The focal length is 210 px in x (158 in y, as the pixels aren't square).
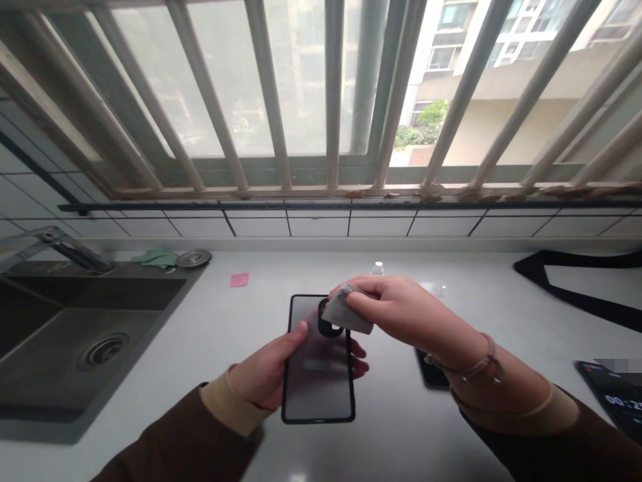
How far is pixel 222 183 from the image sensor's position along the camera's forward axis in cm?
47.1

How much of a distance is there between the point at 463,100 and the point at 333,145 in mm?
213

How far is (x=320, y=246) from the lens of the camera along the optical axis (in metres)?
0.571

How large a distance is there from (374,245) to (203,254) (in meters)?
0.459

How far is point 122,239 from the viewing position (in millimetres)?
581

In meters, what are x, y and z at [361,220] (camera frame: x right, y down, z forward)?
(0.097, -0.065, 0.525)

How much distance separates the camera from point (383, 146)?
40.2cm

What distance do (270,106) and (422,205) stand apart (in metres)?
0.383

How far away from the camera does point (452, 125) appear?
1.211 feet

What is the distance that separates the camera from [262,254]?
58.8 cm

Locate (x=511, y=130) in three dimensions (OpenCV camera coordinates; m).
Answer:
(0.315, -0.244, 0.366)

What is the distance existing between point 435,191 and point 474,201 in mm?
92

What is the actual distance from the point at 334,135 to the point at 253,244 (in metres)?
0.389

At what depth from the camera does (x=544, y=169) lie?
427 millimetres

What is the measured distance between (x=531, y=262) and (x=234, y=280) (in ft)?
2.311

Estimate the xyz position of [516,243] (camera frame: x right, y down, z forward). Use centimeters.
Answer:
(48.2, 0.7, 54.3)

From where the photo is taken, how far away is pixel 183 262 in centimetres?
54.7

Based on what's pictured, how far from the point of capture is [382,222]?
52.8cm
